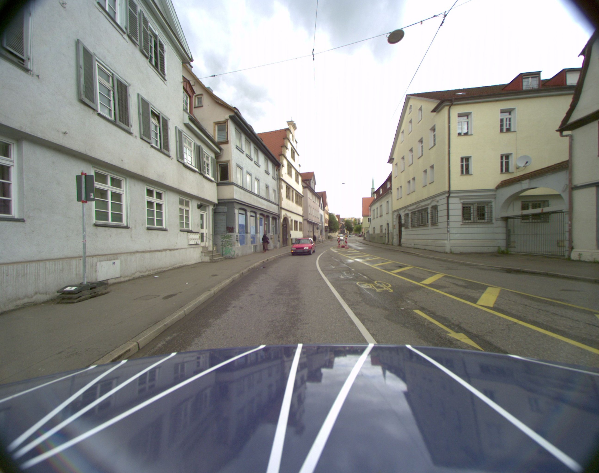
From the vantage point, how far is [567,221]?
10605mm

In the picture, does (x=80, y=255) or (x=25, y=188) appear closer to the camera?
(x=25, y=188)

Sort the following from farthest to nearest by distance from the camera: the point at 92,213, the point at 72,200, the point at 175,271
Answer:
the point at 175,271 > the point at 92,213 > the point at 72,200

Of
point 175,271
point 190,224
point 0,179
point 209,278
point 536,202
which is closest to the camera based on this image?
point 0,179

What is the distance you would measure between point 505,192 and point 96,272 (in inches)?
850

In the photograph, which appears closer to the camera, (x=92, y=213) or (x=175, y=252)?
(x=92, y=213)

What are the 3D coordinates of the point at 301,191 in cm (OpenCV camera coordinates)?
(10, -733, 3279)

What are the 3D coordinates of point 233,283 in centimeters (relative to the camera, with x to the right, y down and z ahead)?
(-243, 162, 760)

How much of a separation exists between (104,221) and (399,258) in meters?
15.4

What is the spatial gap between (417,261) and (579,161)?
8447 millimetres

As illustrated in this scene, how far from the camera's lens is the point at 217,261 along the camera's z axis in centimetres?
1193

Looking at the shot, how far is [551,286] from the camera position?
22.1ft

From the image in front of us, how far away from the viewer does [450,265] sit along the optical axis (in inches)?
448

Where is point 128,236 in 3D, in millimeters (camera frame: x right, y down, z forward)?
(-5764, -72, 7056)

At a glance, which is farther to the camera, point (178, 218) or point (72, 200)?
point (178, 218)

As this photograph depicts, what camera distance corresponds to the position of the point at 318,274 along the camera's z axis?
30.2 ft

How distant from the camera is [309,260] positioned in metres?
14.8

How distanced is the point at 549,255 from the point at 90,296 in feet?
75.1

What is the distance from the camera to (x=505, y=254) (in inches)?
560

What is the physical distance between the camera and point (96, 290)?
513 cm

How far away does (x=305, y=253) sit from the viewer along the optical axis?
17.4 m

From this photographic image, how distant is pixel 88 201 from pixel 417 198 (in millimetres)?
22113

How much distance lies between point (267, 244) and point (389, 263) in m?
9.72
